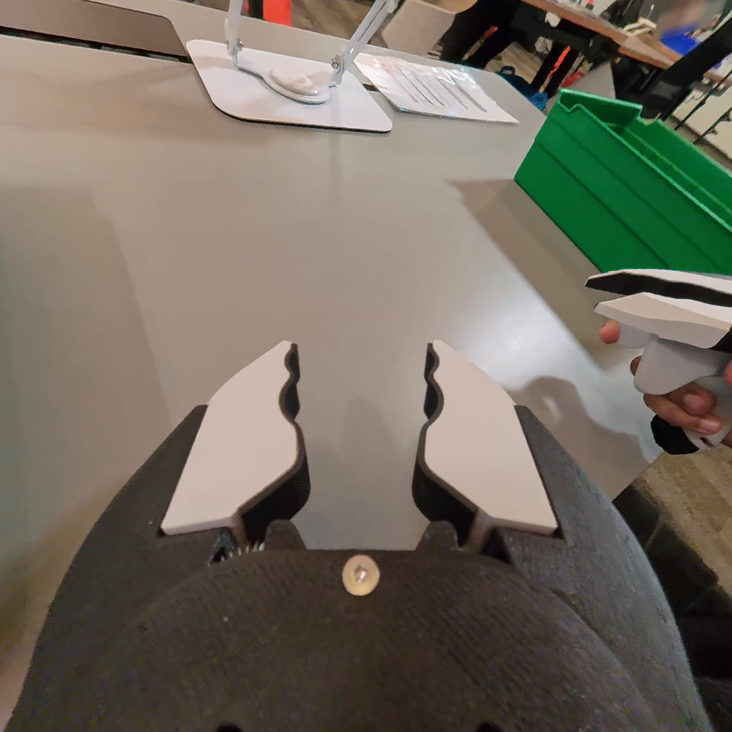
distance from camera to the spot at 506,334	0.28 m
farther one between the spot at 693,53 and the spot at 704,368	the spot at 693,53
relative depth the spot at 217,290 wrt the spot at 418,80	-0.33 m
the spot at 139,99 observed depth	0.29 m
